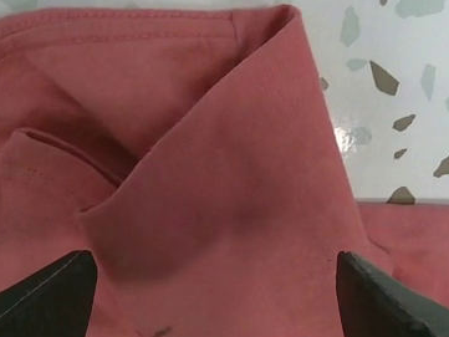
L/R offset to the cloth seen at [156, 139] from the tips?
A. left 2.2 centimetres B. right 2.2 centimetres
A.
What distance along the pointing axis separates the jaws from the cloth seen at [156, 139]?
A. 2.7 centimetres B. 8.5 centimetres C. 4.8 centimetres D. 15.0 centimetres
C.
